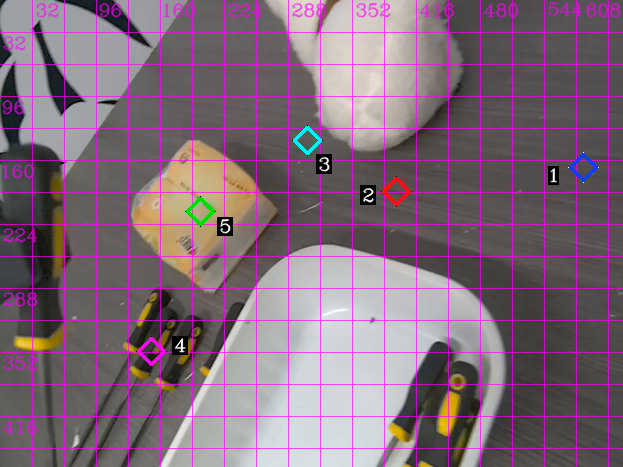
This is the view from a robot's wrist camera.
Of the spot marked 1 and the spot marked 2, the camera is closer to the spot marked 1.
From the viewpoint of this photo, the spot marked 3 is 17.9 in away.
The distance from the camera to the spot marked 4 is 15.3 in.
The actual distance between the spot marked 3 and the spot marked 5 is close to 5.1 in.
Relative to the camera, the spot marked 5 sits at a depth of 15.9 in.
